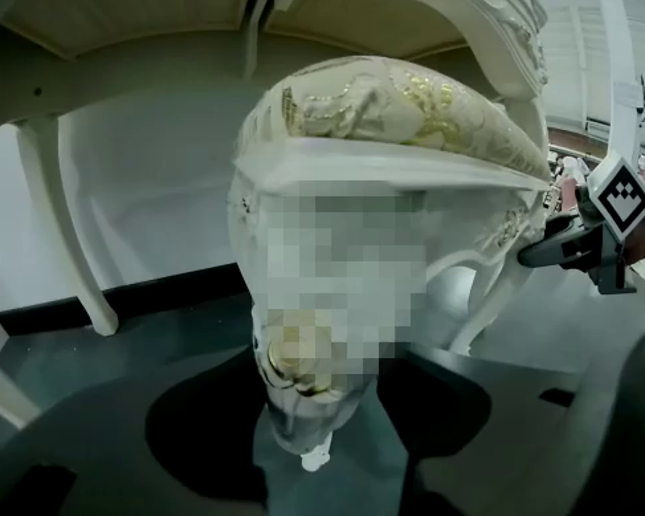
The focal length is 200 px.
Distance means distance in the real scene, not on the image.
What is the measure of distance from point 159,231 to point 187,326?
0.24 m

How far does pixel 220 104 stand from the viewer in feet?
1.01

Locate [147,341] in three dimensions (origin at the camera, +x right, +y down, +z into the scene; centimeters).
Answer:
(-40.6, 20.1, 35.6)

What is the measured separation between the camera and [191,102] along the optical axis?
279 millimetres

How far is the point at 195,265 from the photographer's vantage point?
1.472 feet

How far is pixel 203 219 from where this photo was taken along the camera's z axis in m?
0.41

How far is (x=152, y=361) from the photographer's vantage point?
319 mm

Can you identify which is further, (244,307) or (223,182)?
(244,307)

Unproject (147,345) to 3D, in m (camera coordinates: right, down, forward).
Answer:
(-0.399, 0.206, 0.348)

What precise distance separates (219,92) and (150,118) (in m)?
0.14

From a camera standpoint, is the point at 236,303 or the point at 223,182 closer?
the point at 223,182

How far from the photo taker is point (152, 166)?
30.4cm

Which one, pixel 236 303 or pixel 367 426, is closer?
pixel 367 426

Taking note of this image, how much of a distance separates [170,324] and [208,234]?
0.818ft

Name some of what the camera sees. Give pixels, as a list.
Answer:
- carved leg [303, 370]

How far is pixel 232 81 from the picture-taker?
290mm

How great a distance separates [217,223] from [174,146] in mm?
194

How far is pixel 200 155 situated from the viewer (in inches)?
13.52
